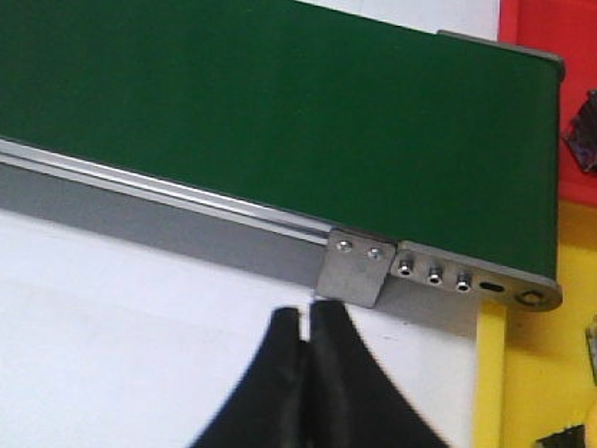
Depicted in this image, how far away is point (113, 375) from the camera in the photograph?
37.0 cm

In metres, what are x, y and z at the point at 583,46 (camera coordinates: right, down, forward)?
(0.215, -0.134, 0.520)

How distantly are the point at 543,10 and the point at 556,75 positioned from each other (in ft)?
0.512

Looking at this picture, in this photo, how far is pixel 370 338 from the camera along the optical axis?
0.392 m

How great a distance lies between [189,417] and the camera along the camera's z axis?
0.363m

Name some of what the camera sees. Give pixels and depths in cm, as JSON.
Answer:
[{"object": "silver aluminium side rail", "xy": [79, 175], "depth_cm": 35.7}, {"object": "long green conveyor belt", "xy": [179, 98], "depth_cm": 37.6}, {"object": "yellow tray", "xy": [528, 400], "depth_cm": 37.8}]

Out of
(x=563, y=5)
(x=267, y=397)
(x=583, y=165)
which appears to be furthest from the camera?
(x=563, y=5)

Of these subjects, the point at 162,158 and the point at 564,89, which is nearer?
the point at 162,158

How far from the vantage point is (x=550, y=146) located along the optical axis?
14.94 inches

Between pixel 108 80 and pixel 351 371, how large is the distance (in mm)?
322

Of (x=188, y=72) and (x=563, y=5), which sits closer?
(x=188, y=72)

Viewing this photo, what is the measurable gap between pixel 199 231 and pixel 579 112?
0.835 feet

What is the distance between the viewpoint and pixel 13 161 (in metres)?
0.362

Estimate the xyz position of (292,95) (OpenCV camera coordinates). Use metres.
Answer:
(-0.003, -0.071, 0.384)

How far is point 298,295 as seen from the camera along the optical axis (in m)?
0.403

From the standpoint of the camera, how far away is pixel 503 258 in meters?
0.341

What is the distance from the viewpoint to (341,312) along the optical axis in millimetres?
111

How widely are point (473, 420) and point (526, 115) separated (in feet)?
0.547
